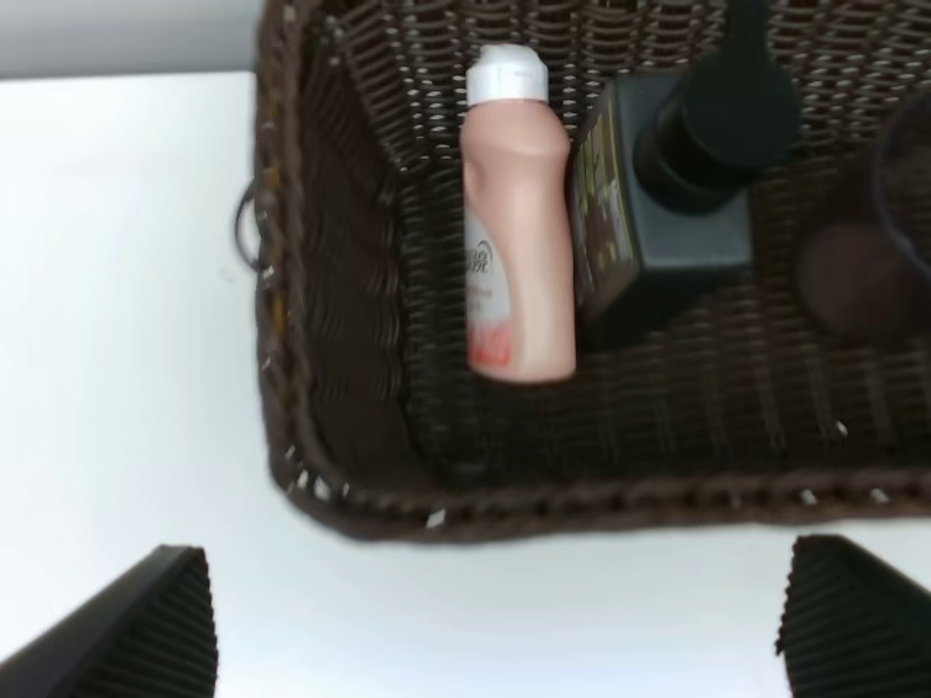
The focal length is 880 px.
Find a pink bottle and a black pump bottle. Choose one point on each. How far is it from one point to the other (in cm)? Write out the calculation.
Pink bottle: at (515, 218), depth ≈ 27.9 cm
Black pump bottle: at (669, 176), depth ≈ 22.8 cm
Offset across the image ≈ 3.7 cm
Depth offset = 27.9 - 22.8 = 5.1 cm
Straight-line distance = √(offset across the image² + depth offset²) = √(3.7² + 5.1²) = 6.3 cm
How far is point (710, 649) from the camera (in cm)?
32.5
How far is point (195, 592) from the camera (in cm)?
11.5
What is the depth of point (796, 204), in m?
0.357
